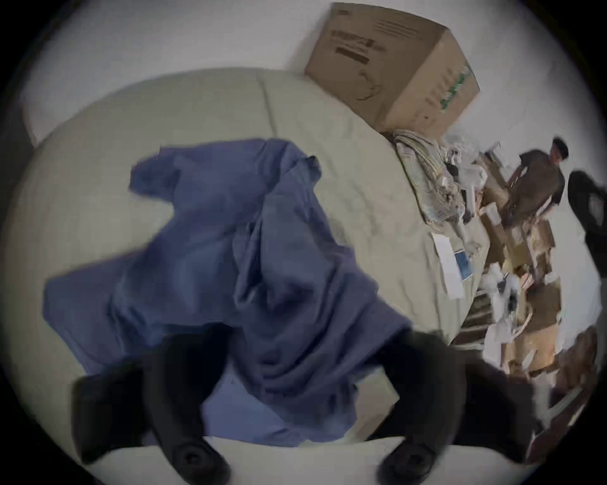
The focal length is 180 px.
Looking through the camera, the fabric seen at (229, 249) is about 0.153 m away.
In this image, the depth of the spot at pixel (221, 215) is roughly 0.168 m.
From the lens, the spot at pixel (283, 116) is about 0.340 m away.
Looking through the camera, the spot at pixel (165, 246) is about 0.137 m away.
